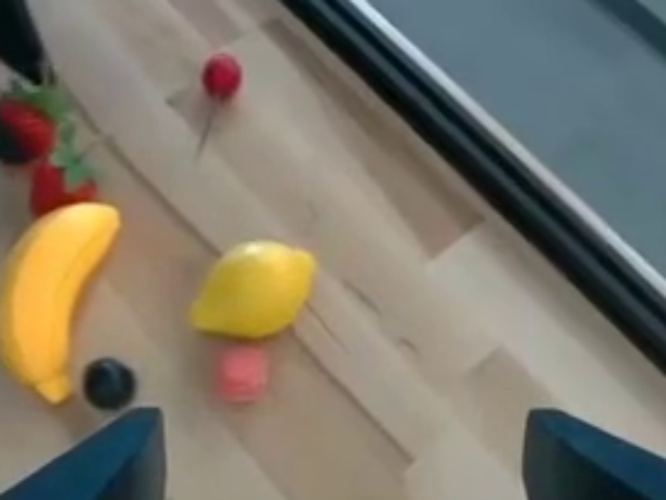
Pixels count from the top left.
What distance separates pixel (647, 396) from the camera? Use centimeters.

approx. 39.3cm

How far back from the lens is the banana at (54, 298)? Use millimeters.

approx. 349mm

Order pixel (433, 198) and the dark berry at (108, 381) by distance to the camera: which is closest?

the dark berry at (108, 381)

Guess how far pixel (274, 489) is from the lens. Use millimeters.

approx. 349mm

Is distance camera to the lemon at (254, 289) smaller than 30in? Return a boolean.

true

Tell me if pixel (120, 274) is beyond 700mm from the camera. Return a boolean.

false

